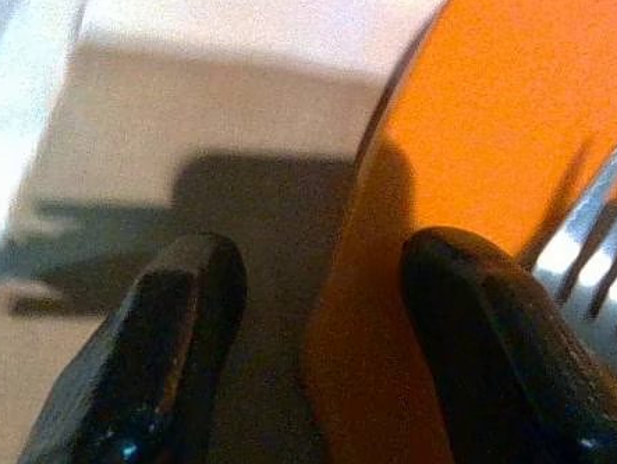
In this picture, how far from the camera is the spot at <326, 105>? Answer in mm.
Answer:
I'd estimate 139 millimetres.
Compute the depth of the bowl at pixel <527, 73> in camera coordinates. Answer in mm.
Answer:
Roughly 119 millimetres.
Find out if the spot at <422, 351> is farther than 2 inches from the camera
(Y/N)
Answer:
Y
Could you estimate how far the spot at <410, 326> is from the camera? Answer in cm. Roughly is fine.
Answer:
The spot at <410, 326> sits about 10 centimetres away.
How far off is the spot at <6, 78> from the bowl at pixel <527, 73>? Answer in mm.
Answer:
Straight line: 116 millimetres.
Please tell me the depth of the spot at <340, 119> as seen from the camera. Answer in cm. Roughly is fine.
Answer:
The spot at <340, 119> sits about 14 centimetres away.
